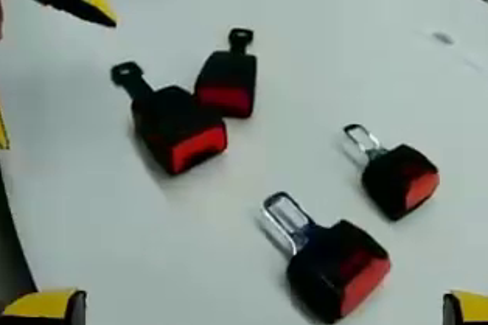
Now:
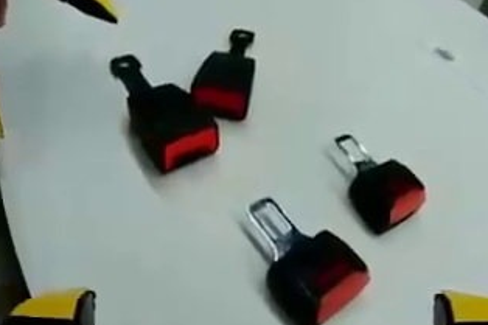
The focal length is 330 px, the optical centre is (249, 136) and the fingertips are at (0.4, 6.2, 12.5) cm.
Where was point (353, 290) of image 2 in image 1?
[375, 278]
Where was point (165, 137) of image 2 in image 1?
[170, 139]
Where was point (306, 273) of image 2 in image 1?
[327, 264]
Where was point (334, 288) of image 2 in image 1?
[356, 278]
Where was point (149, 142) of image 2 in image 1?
[155, 144]
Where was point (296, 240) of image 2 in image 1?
[313, 232]
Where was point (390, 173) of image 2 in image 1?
[402, 158]
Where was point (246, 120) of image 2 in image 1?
[252, 117]
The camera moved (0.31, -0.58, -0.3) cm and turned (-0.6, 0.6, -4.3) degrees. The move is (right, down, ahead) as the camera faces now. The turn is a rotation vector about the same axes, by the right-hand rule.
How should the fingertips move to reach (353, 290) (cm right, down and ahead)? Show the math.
In image 1: (375, 278)
Lens distortion: too large to triangulate
Depth by eye: about 18.0 cm
Right of the camera: about 6.4 cm
Down from the camera: about 9.4 cm
Offset = (right, down, depth) - fingertips = (6.4, 9.4, 18.0) - (0.4, 6.2, 12.5) = (6.0, 3.2, 5.5) cm
Between the fingers? no
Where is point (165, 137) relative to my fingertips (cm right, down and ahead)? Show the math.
In image 1: (170, 139)
Lens distortion: small
Without the rotation = (170, 139) rotated by (0.6, -0.6, 4.3) degrees = (166, 129)
Shift in y = 129 - 137 = -8 px, too small to triangulate
Depth by eye: about 22.3 cm
Right of the camera = (x - centre x) * depth / focal length = (165 - 249) * 22.3 / 330 = -5.7 cm
Down from the camera = (y - centre y) * depth / focal length = (137 - 136) * 22.3 / 330 = 0.1 cm
Offset = (right, down, depth) - fingertips = (-5.7, 0.1, 22.3) - (0.4, 6.2, 12.5) = (-6.1, -6.1, 9.8) cm
Between the fingers? no
